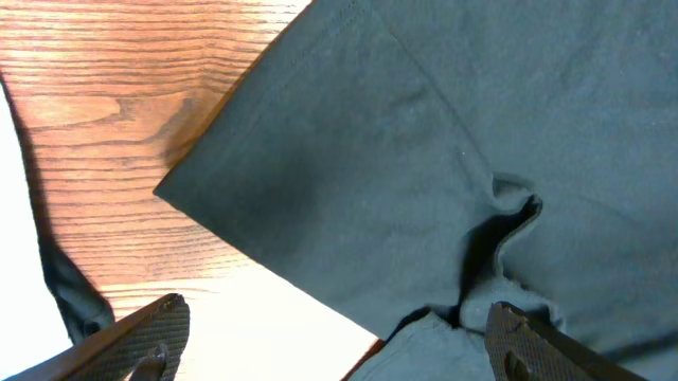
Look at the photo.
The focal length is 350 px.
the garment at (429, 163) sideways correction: right 0.060 metres
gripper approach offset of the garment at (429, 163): 0.144 metres
